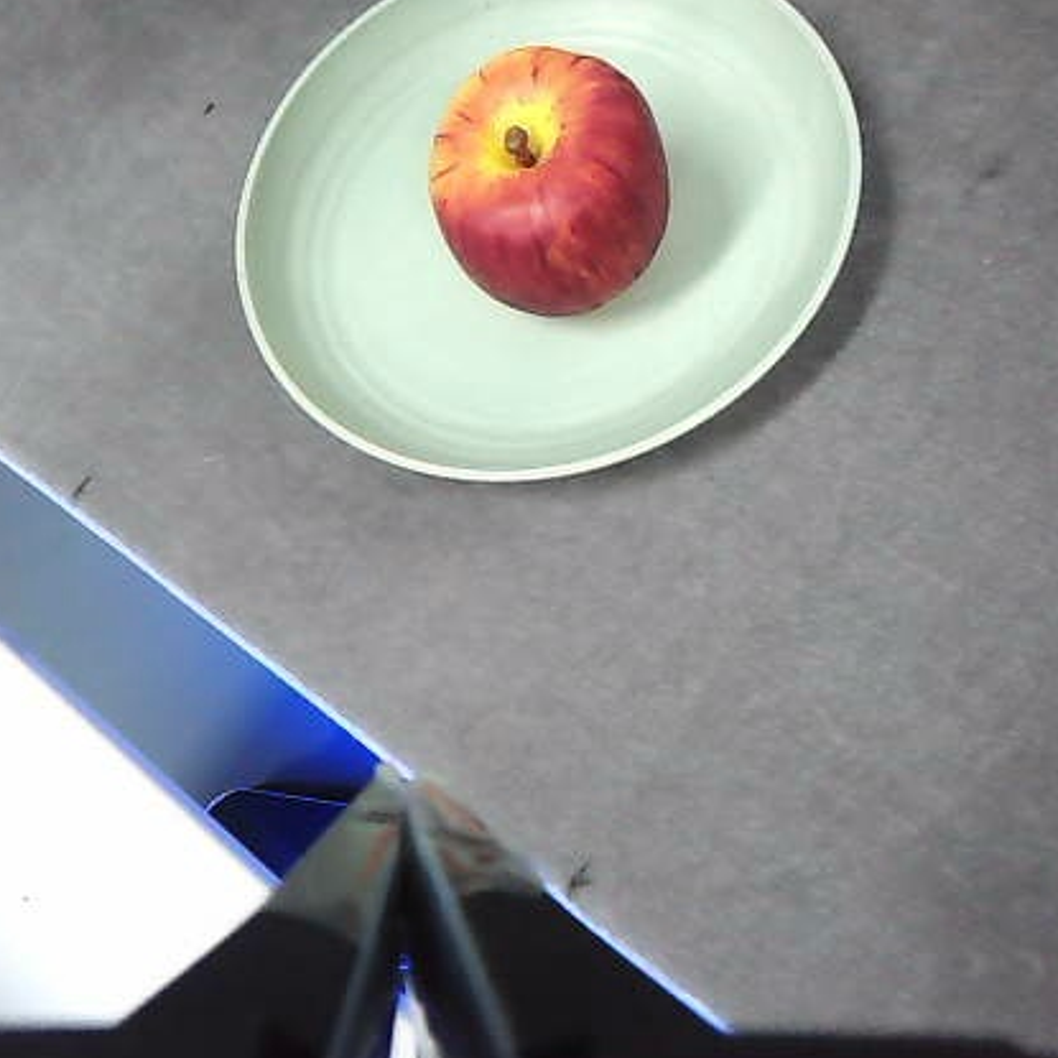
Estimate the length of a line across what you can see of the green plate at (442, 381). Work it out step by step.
True size ~ 20.0 cm
Opposite edges: (238, 226), (852, 226)
Size in the image = 852 - 238 = 614 px
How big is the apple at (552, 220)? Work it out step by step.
True size ~ 7.7 cm
Opposite edges: (535, 46), (562, 315)
Size in the image = sqrt((562 - 535)**2 + (315 - 46)**2) = 270 px
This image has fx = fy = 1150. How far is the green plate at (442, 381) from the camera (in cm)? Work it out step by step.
Depth = focal length * true size / size in the image = 1150 * 20.0 / 614 = 37.5 cm
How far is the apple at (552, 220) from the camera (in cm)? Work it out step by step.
Depth = focal length * true size / size in the image = 1150 * 7.7 / 270 = 32.8 cm
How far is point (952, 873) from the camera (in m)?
0.303
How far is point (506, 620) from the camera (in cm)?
35.6
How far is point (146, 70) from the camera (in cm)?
46.0
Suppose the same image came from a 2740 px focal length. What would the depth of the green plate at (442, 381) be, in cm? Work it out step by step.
Depth = focal length * true size / size in the image = 2740 * 20.0 / 614 = 89.3 cm
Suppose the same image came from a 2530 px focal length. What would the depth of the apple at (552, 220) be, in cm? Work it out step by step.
Depth = focal length * true size / size in the image = 2530 * 7.7 / 270 = 72.2 cm
